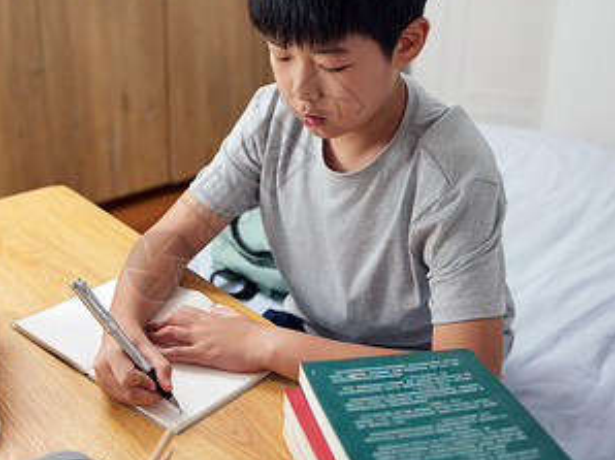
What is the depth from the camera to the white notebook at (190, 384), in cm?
83.2
